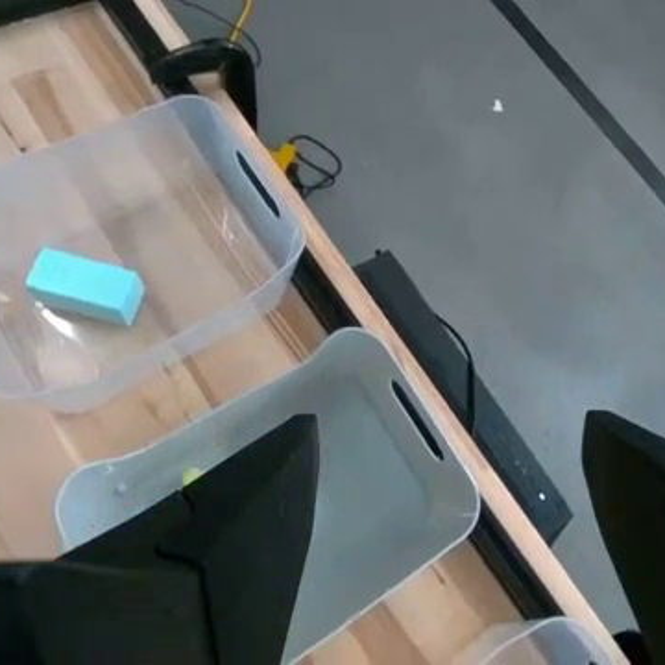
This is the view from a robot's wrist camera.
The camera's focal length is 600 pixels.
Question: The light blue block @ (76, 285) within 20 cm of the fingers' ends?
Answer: No.

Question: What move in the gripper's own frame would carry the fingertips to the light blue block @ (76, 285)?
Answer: Left 21.9 cm / down 4.9 cm / forward 27.2 cm.

